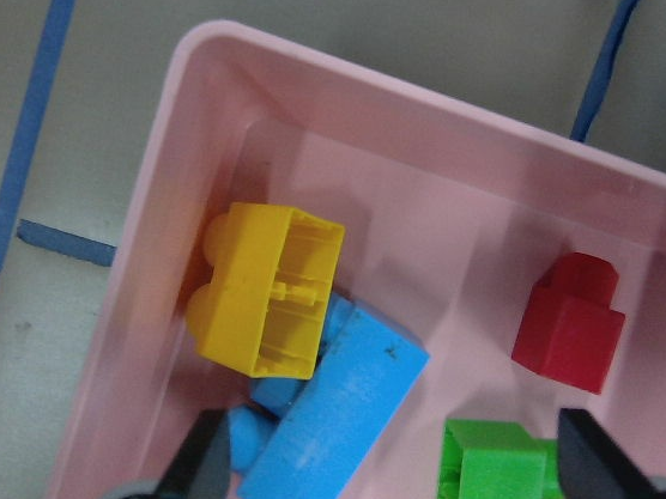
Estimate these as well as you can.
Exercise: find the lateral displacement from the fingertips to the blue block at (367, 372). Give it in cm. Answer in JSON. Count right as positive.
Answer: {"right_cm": -0.8}
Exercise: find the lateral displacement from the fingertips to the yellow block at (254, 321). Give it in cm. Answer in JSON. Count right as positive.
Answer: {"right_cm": -5.0}
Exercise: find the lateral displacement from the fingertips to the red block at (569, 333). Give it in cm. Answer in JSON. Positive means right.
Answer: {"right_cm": 8.2}
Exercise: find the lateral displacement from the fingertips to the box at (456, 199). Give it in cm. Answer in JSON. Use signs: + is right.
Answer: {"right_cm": 3.5}
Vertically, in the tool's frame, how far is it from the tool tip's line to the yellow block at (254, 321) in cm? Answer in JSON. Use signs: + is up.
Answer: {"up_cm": 1.4}
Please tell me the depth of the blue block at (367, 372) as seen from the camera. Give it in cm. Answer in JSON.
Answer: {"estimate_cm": 23.5}
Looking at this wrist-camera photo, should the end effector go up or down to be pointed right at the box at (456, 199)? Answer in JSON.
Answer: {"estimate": "up"}
